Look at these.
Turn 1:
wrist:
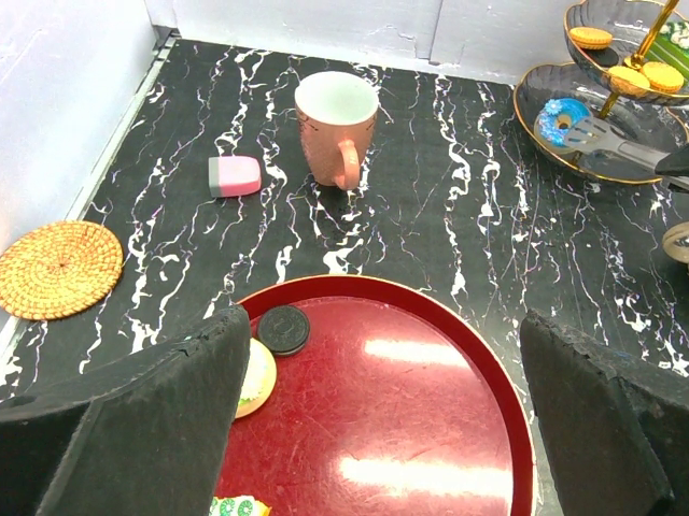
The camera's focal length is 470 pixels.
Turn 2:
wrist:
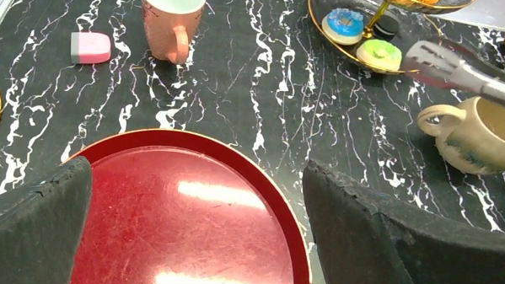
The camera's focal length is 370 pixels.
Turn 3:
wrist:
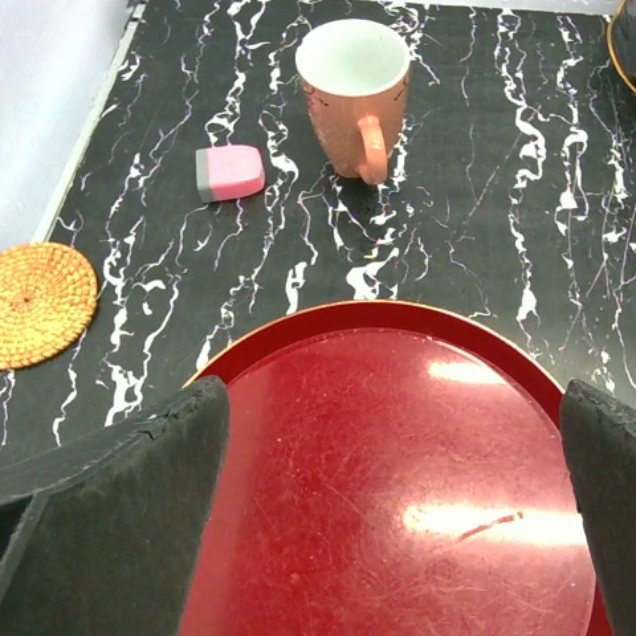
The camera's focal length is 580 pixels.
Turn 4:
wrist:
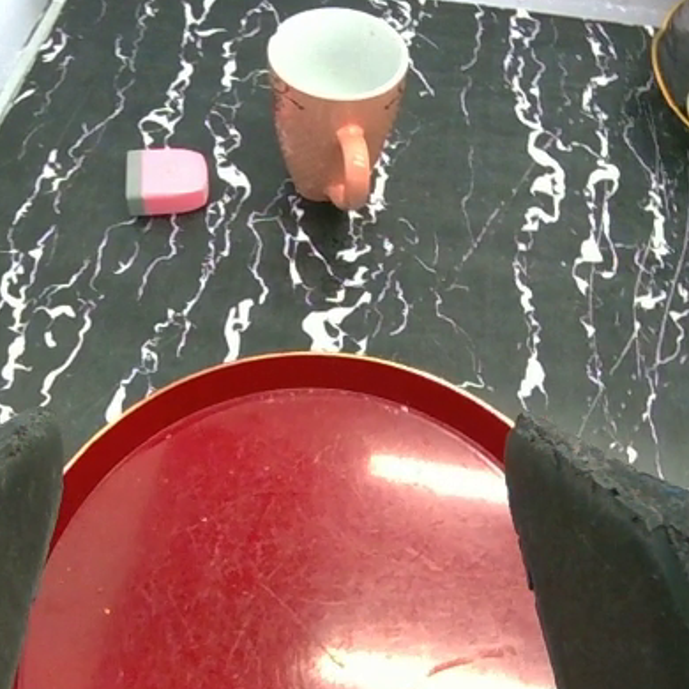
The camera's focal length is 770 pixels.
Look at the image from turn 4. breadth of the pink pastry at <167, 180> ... 5 cm.
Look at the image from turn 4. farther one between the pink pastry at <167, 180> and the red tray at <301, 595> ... The pink pastry.
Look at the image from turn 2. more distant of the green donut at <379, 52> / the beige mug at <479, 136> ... The green donut.
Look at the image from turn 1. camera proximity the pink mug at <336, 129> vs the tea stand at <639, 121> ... The pink mug.
